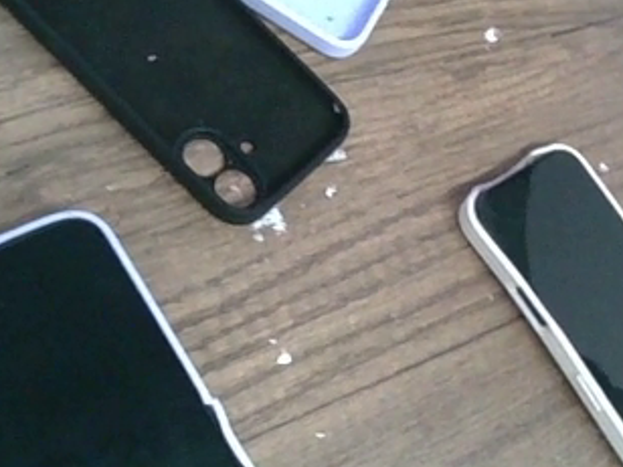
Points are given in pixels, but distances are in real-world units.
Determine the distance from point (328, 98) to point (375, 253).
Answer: 68 mm
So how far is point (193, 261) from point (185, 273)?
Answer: 6 mm
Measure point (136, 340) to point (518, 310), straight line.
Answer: 162 mm
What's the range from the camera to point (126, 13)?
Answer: 321 mm
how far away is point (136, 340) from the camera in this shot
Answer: 271 mm
